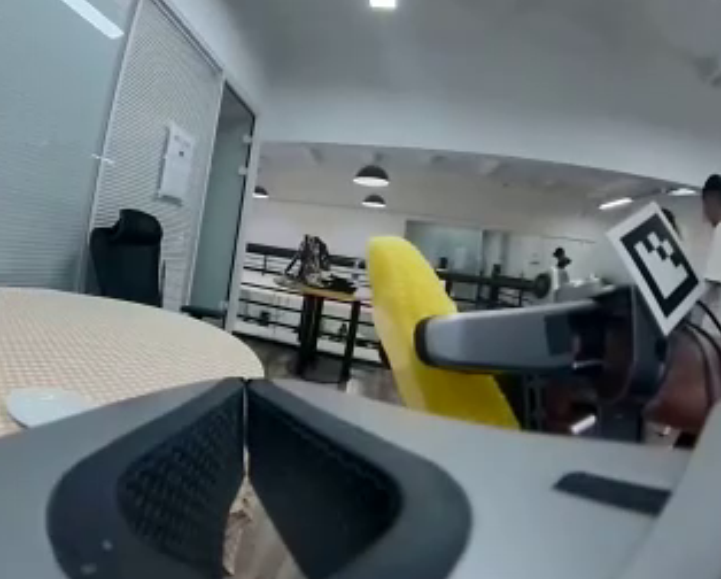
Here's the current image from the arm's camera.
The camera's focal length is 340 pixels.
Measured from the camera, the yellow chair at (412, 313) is 0.194 m away.
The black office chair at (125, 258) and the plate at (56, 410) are 1.218 m apart.
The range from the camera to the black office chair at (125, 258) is 1.359 m.
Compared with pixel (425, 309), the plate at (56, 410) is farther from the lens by 0.187 m.
